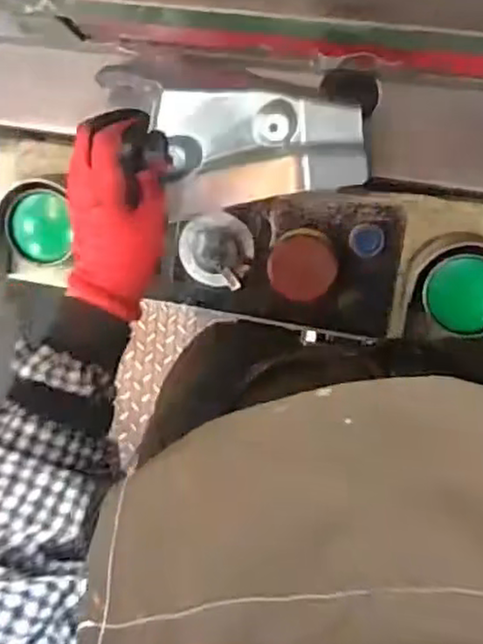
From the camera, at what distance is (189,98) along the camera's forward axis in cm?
53.5

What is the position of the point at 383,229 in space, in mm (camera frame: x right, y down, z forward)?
(122, -83, 576)

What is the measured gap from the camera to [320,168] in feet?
1.767

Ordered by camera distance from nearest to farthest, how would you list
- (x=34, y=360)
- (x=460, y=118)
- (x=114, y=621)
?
(x=114, y=621), (x=34, y=360), (x=460, y=118)

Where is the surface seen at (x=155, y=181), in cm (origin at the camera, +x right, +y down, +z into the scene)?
(-5.9, -9.9, 45.6)

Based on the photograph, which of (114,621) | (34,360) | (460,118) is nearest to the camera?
(114,621)

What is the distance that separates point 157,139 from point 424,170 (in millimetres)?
232

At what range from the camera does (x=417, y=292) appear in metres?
0.563

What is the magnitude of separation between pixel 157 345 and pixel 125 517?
0.552 meters

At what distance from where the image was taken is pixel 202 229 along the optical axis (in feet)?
1.970

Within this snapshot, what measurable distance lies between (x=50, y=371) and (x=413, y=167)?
0.334 m

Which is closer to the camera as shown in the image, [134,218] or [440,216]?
[134,218]

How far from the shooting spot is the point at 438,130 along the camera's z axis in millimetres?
540

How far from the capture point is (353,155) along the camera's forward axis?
53.1cm

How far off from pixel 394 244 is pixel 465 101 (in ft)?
0.434

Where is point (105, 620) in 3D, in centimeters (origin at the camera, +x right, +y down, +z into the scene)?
(-4.9, 10.2, 25.9)

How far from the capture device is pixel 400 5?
0.423 meters

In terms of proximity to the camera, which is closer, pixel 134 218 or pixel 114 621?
pixel 114 621

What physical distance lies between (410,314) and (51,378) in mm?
301

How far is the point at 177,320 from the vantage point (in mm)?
847

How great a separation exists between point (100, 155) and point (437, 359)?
1.064 ft

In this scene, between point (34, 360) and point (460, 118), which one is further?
point (460, 118)

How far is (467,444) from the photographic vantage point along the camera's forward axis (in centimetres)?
32.3
